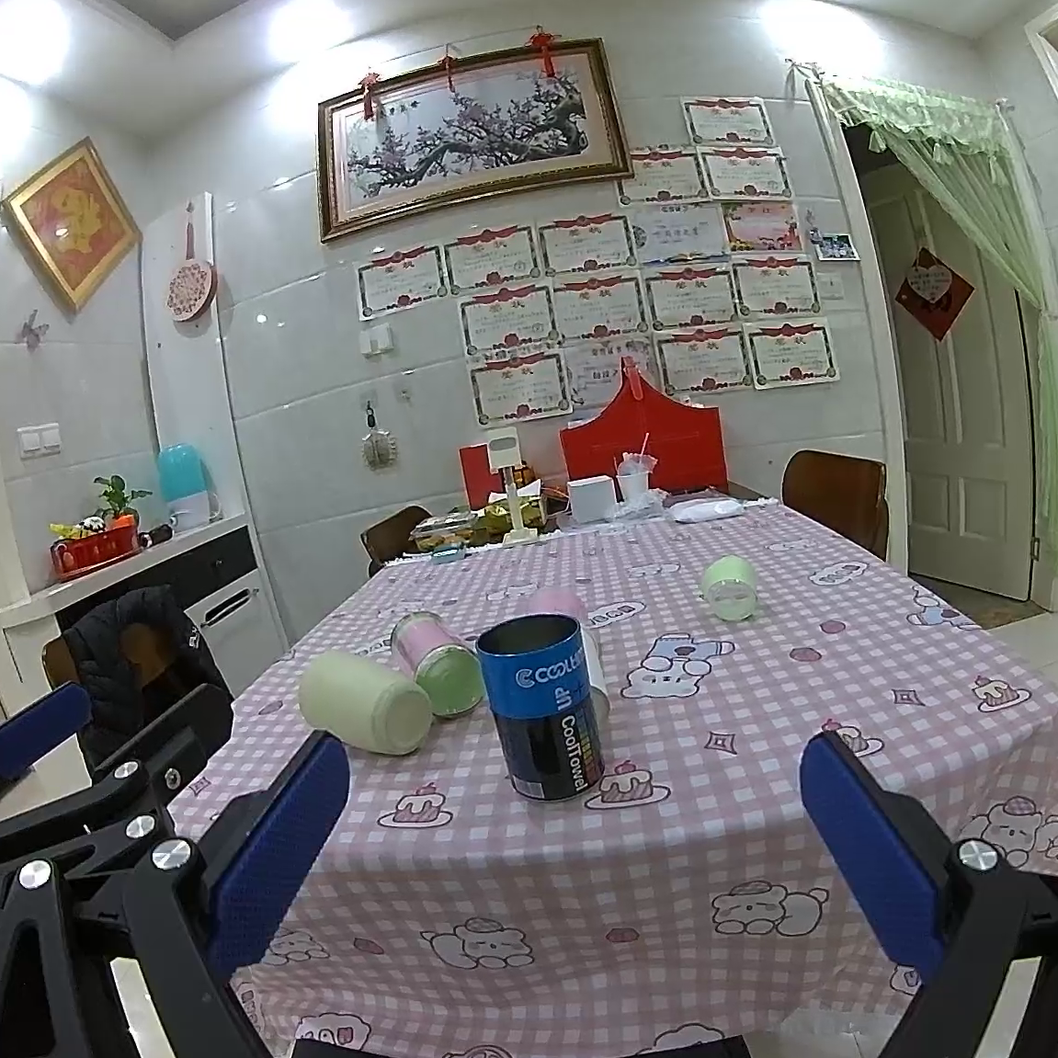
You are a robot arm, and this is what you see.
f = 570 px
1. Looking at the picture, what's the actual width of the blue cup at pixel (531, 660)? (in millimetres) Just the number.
60
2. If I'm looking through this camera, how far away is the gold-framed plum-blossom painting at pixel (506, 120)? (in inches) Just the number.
51.8
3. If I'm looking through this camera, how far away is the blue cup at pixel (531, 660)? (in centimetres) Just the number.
31.8
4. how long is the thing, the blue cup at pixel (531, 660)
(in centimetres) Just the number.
12.2
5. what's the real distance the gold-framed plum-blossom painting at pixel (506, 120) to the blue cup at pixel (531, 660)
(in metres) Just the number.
1.768
